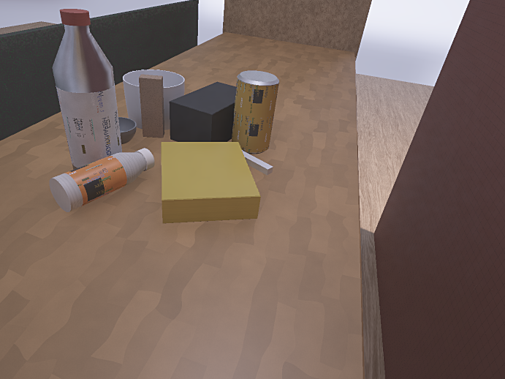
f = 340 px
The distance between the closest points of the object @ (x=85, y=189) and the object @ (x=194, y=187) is 0.9 cm.
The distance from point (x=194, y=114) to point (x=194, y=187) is 17.2 cm.
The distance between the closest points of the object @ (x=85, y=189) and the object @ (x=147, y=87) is 10.1 cm.
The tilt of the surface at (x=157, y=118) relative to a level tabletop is 90 deg.
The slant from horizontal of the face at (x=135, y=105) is 87 deg.
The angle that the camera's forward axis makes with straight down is 56 deg.
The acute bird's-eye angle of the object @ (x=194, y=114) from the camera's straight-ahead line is 23 deg.
